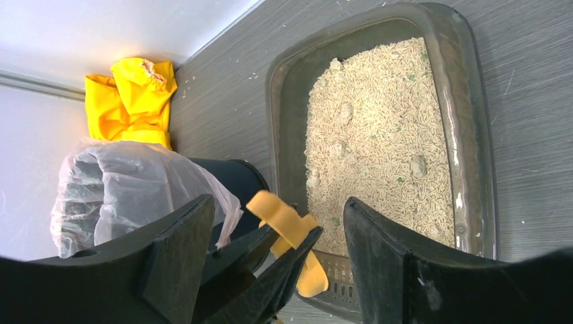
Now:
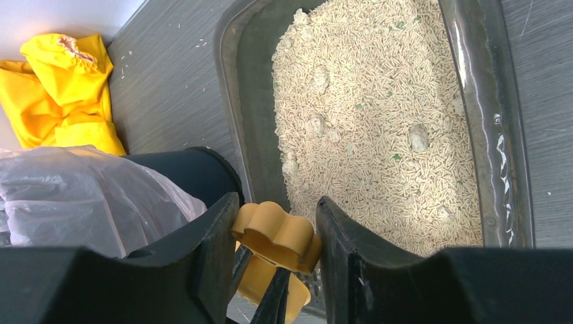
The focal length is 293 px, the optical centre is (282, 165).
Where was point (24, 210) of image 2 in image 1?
[115, 180]
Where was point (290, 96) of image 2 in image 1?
[320, 125]
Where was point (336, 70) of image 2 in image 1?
[358, 107]
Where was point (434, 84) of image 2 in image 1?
[434, 124]
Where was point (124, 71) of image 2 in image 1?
[186, 92]
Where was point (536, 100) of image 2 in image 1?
[514, 145]
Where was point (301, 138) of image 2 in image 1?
[324, 158]
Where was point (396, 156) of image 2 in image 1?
[399, 179]
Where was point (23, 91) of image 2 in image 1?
[104, 100]
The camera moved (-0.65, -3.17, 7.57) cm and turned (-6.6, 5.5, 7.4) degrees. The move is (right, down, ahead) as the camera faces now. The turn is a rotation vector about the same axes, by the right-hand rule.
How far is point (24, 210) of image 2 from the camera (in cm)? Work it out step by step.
In image 1: (115, 180)
Lens distortion: small
With the camera's turn undone = (115, 180) rotated by (6.6, -5.5, -7.4) degrees = (78, 171)
Disparity in x = 78 − 24 = 54 px
Pixels from centre = 78 − 282 = -204 px
Depth = (focal length × move right − pixels from centre × move ahead) / disparity = (293 × (-0.65) − (-204) × 7.57) / 54 = (-190.45 − (-1544.28)) / 54 = 1353.83 / 54 = 25.1 cm
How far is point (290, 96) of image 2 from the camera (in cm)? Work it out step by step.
In image 1: (320, 125)
Lens distortion: small
With the camera's turn undone = (320, 125) rotated by (6.6, -5.5, -7.4) degrees = (285, 88)
Disparity in y = 88 − 96 = -8 px, too small to triangulate
Depth by eye ≈ 36.3 cm
